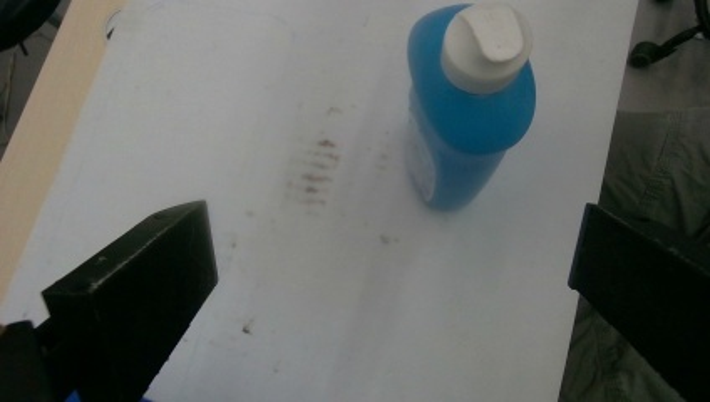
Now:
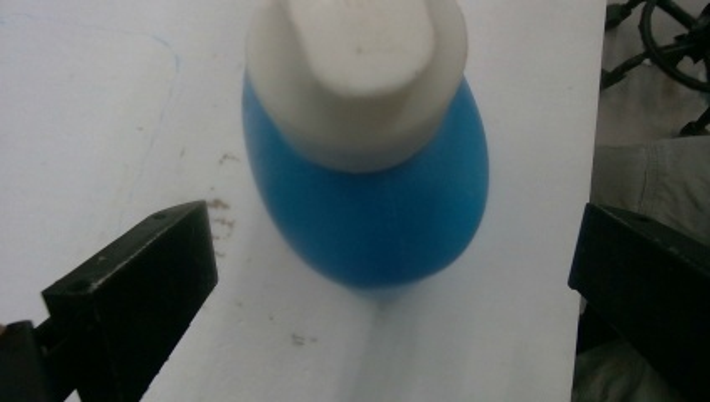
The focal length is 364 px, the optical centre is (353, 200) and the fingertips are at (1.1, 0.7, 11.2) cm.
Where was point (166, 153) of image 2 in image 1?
[288, 105]
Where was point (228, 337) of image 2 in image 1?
[334, 237]
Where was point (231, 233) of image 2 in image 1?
[337, 164]
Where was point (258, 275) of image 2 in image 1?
[356, 195]
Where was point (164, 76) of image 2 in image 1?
[284, 47]
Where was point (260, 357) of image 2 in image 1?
[357, 251]
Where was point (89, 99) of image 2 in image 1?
[228, 64]
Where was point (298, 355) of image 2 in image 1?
[384, 251]
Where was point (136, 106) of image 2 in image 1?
[263, 70]
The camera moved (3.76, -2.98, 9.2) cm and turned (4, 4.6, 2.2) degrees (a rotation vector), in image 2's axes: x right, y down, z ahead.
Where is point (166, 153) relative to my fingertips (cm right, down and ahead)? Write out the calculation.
In image 1: (288, 105)
Lens distortion: small
With the camera's turn undone = (288, 105) rotated by (-4, -4.6, -2.2) degrees = (255, 133)
Shift in x = 255 - 166 = 89 px
Pixels from centre = 255 - 353 = -98 px
Depth = (focal length * move right - pixels from centre * move ahead) / shift = (364 * 3.76 - (-98) * 9.2) / 89 = (1368.64 - (-901.6)) / 89 = 2270.24 / 89 = 25.5 cm
Right of the camera = (x - centre x) * depth / focal length = (166 - 353) * 25.5 / 364 = -13.1 cm
Down from the camera = (y - centre y) * depth / focal length = (153 - 200) * 25.5 / 364 = -3.3 cm
Offset = (right, down, depth) - fingertips = (-13.1, -3.3, 25.5) - (1.1, 0.7, 11.2) = (-14.2, -4.0, 14.3) cm
Between the fingers? no
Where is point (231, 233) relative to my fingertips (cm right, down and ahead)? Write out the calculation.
In image 1: (337, 164)
Lens distortion: small
With the camera's turn undone = (337, 164) rotated by (-4, -4.6, -2.2) degrees = (307, 191)
Shift in x = 307 - 231 = 76 px
Pixels from centre = 307 - 353 = -46 px
Depth = (focal length * move right - pixels from centre * move ahead) / shift = (364 * 3.76 - (-46) * 9.2) / 76 = (1368.64 - (-423.2)) / 76 = 1791.84 / 76 = 23.6 cm
Right of the camera = (x - centre x) * depth / focal length = (231 - 353) * 23.6 / 364 = -7.9 cm
Down from the camera = (y - centre y) * depth / focal length = (233 - 200) * 23.6 / 364 = 2.1 cm
Offset = (right, down, depth) - fingertips = (-7.9, 2.1, 23.6) - (1.1, 0.7, 11.2) = (-9.0, 1.4, 12.4) cm
Between the fingers? no
